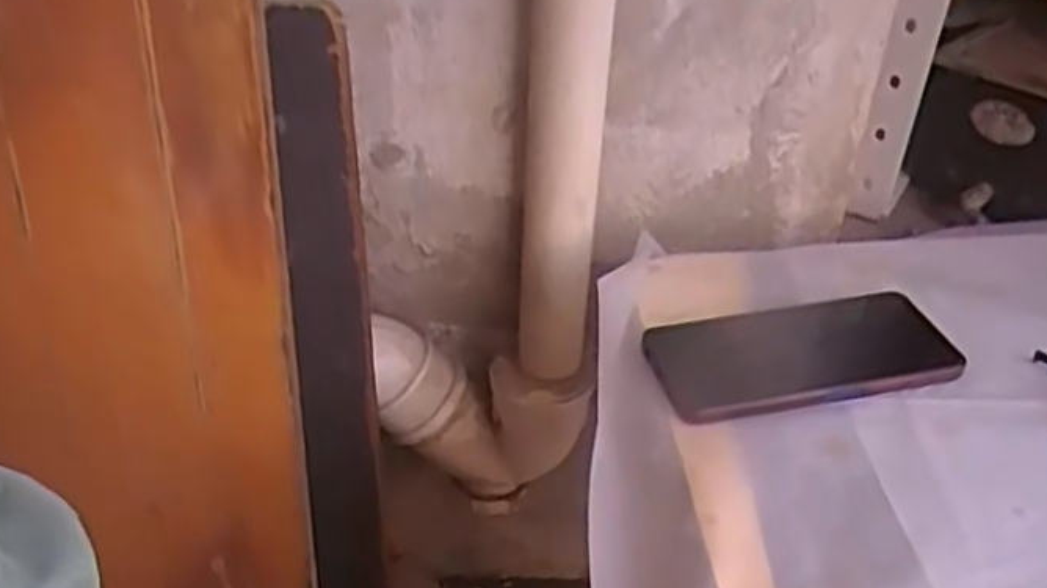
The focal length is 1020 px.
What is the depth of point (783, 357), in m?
0.57
